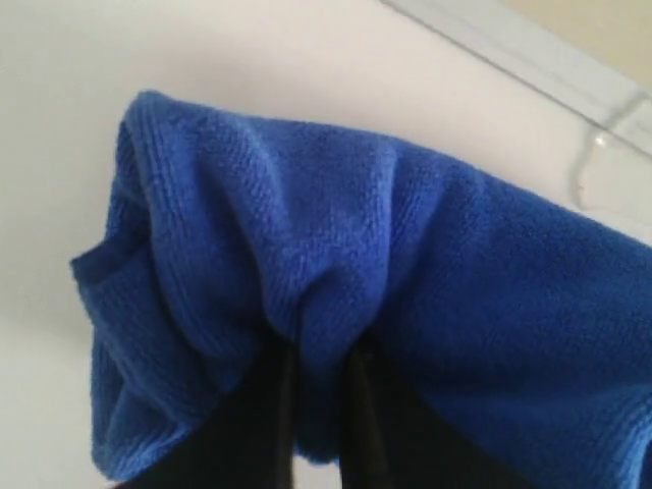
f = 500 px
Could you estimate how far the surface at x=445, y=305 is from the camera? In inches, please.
roughly 5 in
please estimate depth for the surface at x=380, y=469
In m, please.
roughly 0.06 m
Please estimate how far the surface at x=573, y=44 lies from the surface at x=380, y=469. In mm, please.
roughly 122 mm
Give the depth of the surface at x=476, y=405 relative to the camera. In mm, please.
roughly 110 mm
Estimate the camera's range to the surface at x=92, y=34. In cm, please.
roughly 13 cm
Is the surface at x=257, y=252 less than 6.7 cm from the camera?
no
